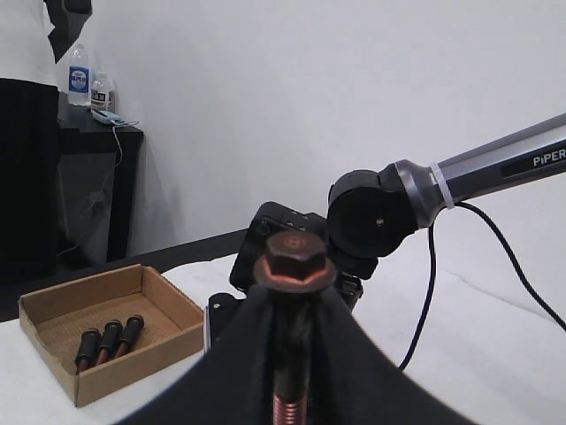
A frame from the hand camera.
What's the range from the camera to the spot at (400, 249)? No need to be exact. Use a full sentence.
Relative to the camera, the spot at (400, 249) sits at a depth of 0.9 m.
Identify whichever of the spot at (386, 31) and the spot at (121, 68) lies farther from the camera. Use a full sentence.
Of the spot at (386, 31) and the spot at (121, 68), the more remote from the camera is the spot at (121, 68).
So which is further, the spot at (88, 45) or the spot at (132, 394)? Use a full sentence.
Comparing how far the spot at (88, 45) and the spot at (132, 394) are from the camera, the farther is the spot at (88, 45).
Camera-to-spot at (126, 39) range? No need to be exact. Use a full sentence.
In this image, the depth of the spot at (126, 39) is roughly 1.4 m.
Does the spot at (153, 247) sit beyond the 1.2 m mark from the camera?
Yes.
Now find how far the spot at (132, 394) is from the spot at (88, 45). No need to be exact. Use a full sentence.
The vector from the spot at (88, 45) to the spot at (132, 394) has a length of 1.5 m.
